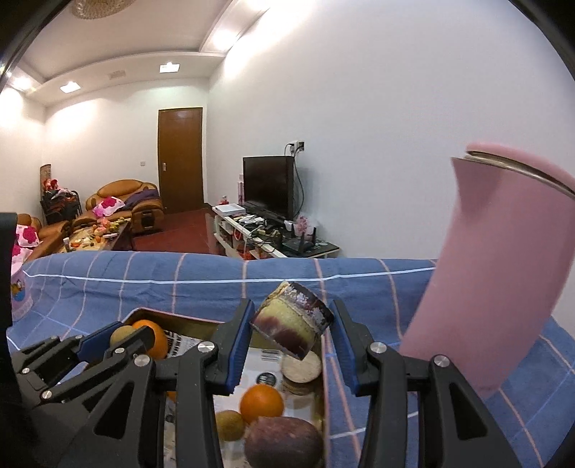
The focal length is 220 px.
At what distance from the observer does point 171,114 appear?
320.0cm

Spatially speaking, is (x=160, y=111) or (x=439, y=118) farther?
(x=160, y=111)

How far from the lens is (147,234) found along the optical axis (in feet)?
9.207

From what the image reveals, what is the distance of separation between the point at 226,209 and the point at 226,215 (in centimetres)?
12.2

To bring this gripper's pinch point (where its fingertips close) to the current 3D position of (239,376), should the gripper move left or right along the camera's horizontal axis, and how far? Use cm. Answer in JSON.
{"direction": "left", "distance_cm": 2.1}

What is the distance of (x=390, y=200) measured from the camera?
3.280ft

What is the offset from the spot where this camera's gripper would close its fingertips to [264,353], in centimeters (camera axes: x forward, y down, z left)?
(7.1, 6.8, 2.6)

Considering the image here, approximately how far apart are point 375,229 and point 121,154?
426.7 centimetres

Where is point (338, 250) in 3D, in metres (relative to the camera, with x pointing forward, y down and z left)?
(1.354, 0.013, -0.302)

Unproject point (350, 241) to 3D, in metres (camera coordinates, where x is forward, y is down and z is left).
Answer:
(1.286, -0.039, -0.360)

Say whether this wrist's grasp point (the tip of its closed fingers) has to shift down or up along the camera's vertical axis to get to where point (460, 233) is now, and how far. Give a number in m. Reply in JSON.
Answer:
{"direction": "up", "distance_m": 0.047}

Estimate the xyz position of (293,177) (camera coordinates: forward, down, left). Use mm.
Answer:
(1439, -472, -22)

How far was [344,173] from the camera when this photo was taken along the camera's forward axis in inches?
47.91

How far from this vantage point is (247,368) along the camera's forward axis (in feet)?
0.616

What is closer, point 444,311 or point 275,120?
point 444,311

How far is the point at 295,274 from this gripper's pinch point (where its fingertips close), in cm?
12.8

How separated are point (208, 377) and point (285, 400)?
13.1 cm

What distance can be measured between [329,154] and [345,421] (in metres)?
1.369

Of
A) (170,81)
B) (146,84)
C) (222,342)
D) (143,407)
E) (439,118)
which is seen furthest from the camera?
(170,81)

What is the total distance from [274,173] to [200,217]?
2525mm

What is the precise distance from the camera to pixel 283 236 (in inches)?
54.88

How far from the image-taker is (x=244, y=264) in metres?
0.267

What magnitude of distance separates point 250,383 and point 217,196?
12.172ft

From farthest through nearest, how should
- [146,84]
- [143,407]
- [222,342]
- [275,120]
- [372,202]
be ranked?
[146,84]
[275,120]
[372,202]
[222,342]
[143,407]

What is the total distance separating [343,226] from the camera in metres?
1.308

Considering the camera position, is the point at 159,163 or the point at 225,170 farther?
the point at 159,163

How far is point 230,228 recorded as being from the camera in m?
1.996
